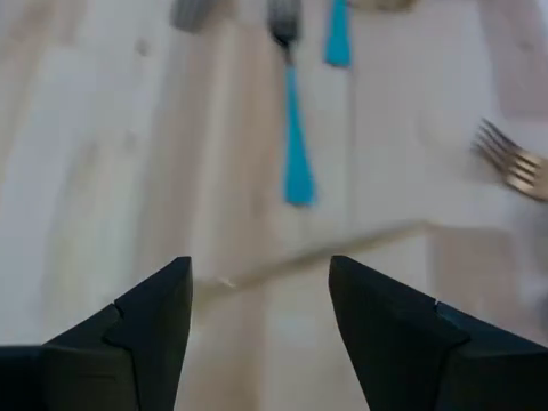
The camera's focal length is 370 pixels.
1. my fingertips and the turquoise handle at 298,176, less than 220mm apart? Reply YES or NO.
YES.
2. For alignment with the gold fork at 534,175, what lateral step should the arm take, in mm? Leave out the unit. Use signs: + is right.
+166
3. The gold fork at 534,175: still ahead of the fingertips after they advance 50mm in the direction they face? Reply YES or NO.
YES.
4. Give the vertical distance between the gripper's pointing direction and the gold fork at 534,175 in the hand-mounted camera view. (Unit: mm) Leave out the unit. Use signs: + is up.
+2
